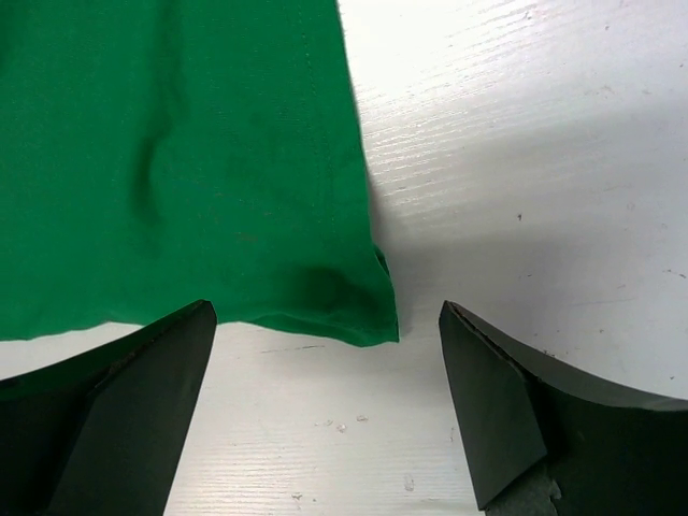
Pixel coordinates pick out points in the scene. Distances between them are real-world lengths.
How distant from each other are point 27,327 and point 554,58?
12.92 inches

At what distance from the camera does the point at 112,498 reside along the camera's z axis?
0.09 m

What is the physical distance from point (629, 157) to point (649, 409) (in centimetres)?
13.9

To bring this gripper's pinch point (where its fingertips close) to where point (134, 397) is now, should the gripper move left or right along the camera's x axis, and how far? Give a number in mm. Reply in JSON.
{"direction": "left", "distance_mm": 41}

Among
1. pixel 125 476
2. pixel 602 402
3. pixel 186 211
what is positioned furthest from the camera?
pixel 186 211

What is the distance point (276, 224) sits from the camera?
20.1 cm

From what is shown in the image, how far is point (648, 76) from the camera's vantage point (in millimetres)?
149

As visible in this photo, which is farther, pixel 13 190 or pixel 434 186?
pixel 13 190

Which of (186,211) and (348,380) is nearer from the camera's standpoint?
(186,211)

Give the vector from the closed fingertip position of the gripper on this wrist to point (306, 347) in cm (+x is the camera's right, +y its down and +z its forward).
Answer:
(-1.4, 2.9, 7.9)

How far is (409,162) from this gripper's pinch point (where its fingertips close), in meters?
0.07

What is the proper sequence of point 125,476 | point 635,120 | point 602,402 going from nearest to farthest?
1. point 602,402
2. point 125,476
3. point 635,120

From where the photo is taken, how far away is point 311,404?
9.56 inches

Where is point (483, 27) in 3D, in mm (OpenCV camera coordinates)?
(51, -88, 154)

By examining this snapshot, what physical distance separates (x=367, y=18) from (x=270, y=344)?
0.17 meters

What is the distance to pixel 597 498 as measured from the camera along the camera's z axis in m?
0.06

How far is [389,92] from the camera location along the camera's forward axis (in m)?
0.17

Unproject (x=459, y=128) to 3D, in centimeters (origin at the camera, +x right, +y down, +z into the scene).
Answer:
(4.7, -5.5, 16.9)

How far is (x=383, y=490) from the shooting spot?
0.840 feet

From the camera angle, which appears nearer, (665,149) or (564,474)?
(564,474)

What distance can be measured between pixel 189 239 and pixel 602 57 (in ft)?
0.64

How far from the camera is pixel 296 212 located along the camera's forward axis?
197mm

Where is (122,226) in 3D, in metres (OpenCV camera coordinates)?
(-0.118, -0.020, 0.221)

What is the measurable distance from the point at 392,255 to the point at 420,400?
8.3 centimetres

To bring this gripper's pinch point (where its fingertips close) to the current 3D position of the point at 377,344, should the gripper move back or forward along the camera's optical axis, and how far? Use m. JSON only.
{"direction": "forward", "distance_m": 0.066}

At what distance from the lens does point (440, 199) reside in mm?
182

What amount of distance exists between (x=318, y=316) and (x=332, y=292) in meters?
0.01
